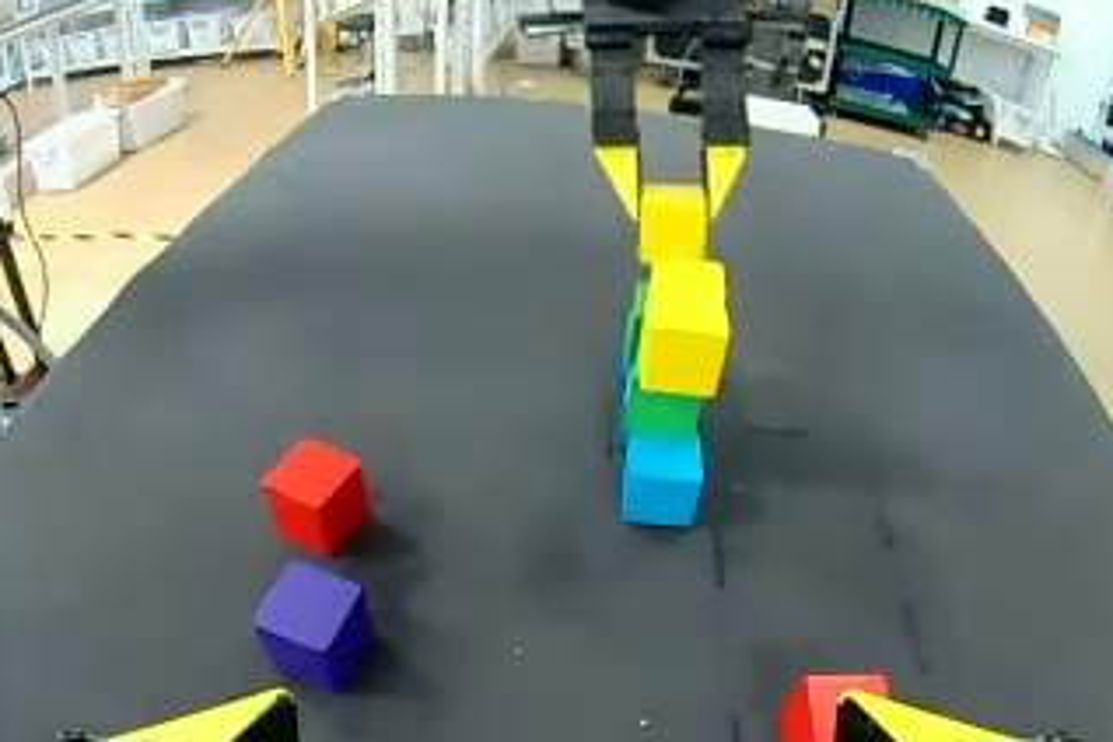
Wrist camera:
The purple cube @ (x=316, y=628) is the target; the vertical direction the red cube @ (x=316, y=488) needs to travel in the image is down.
Looking at the image, the yellow cube @ (x=684, y=327) is positioned relative to the red cube @ (x=316, y=488) in this vertical direction: up.
If the yellow cube @ (x=684, y=327) were picked up and set down at the red cube @ (x=316, y=488), it would have traveled across the image to the left.
The horizontal direction the yellow cube @ (x=684, y=327) must move in the image to reach the purple cube @ (x=316, y=628) is left.
